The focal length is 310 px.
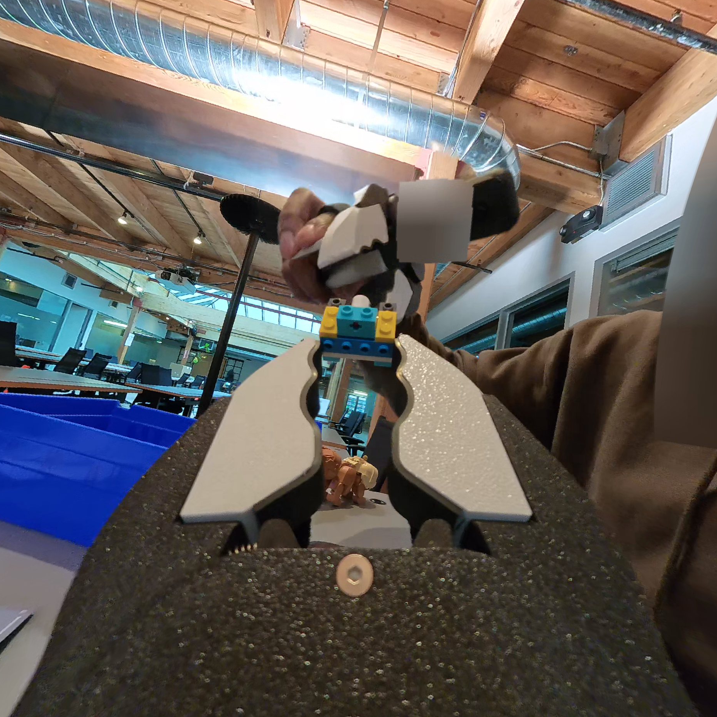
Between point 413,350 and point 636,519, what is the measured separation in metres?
0.269

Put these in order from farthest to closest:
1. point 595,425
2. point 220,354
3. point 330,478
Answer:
point 220,354
point 330,478
point 595,425

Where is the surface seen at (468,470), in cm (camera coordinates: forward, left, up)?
(7.1, -2.5, -2.6)

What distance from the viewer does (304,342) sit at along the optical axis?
0.395ft

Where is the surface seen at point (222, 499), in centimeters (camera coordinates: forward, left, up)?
(6.4, 2.8, -3.0)

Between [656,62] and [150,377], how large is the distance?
584.0 cm

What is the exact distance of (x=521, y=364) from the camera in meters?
0.404

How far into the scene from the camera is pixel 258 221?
1700 mm

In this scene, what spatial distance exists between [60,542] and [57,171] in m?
6.093

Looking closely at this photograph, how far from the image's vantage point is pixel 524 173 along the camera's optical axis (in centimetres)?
218.1

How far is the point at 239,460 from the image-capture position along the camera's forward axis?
0.073m

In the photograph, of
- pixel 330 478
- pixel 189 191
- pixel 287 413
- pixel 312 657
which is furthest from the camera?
pixel 189 191

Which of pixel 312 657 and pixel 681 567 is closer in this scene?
pixel 312 657

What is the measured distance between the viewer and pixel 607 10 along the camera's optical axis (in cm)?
133.5

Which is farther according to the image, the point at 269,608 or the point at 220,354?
the point at 220,354

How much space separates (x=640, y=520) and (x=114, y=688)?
1.092ft

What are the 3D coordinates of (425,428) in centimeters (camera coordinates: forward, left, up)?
(8.2, -1.8, -1.9)

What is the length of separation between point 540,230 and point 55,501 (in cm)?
367.3

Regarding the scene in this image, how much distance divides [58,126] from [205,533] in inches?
135.21

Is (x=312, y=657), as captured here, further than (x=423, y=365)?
No

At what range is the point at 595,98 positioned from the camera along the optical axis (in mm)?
2130

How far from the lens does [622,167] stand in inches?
85.73

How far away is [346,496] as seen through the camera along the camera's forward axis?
60.0 centimetres
